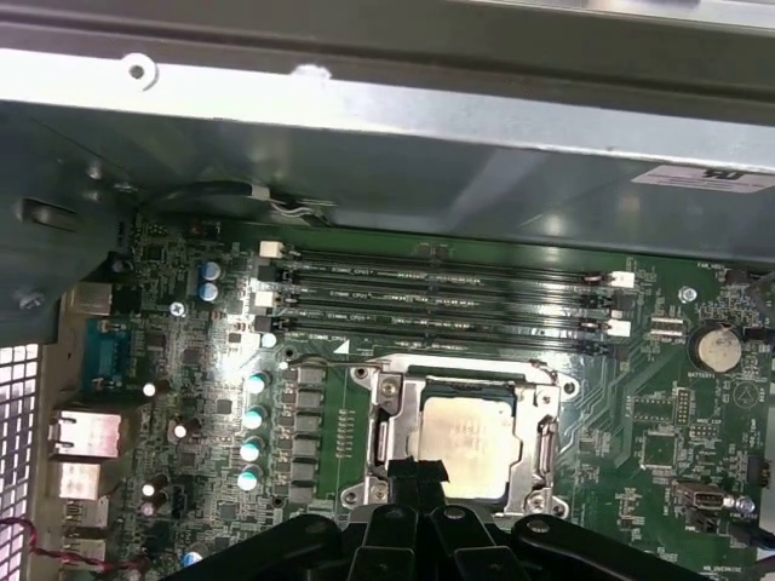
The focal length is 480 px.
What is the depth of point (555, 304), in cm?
21.6
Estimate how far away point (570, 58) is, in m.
0.065
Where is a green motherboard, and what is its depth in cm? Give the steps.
Position in the image: (254, 333)
Edge pixels: (83, 396), (766, 412)
Apparent size = √((766 - 83)² + (412 - 396)²) = 683 px
True size ≈ 30.6 cm
Depth = focal length · true size / apparent size = 480 · 30.6 / 683 = 21.5 cm
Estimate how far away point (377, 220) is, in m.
0.197
